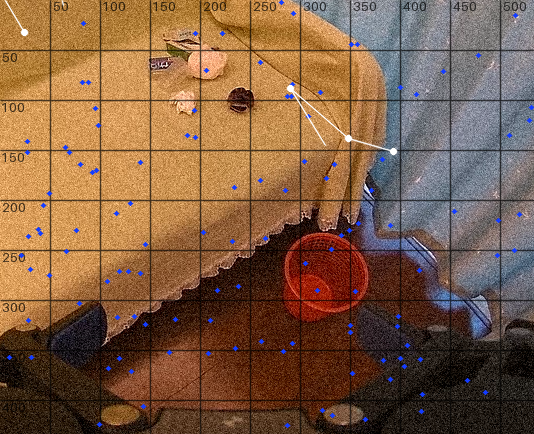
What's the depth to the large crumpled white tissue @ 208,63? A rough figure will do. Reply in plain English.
The camera's distance to the large crumpled white tissue @ 208,63 comes out to 713 mm.
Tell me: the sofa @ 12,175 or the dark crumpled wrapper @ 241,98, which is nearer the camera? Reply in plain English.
For the sofa @ 12,175 versus the dark crumpled wrapper @ 241,98, closer to the camera is the sofa.
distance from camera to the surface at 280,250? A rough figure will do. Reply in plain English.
The surface at 280,250 sits 1021 mm from the camera.
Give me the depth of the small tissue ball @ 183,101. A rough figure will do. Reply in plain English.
By my estimate, the small tissue ball @ 183,101 is 678 mm from the camera.
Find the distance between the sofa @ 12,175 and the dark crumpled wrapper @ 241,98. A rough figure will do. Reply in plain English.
Between the sofa @ 12,175 and the dark crumpled wrapper @ 241,98, the distance is 440 mm.
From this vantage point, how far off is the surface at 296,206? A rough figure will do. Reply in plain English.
The distance between the lens and the surface at 296,206 is 790 mm.
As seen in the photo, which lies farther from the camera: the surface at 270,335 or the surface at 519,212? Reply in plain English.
Looking at the surface at 270,335 and the surface at 519,212, the one further back is the surface at 270,335.
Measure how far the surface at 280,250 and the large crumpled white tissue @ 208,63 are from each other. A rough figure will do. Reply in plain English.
The estimated distance from the large crumpled white tissue @ 208,63 to the surface at 280,250 is 524 mm.
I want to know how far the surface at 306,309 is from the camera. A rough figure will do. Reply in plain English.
In camera coordinates, the surface at 306,309 has a depth of 861 mm.
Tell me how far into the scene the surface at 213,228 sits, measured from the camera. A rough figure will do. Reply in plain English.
The camera's distance to the surface at 213,228 comes out to 629 mm.
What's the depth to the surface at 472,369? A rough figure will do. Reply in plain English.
The surface at 472,369 has a depth from the camera of 84 mm.
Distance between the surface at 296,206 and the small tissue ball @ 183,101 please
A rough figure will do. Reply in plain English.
Taking depth into account, the surface at 296,206 and the small tissue ball @ 183,101 are 307 mm apart.
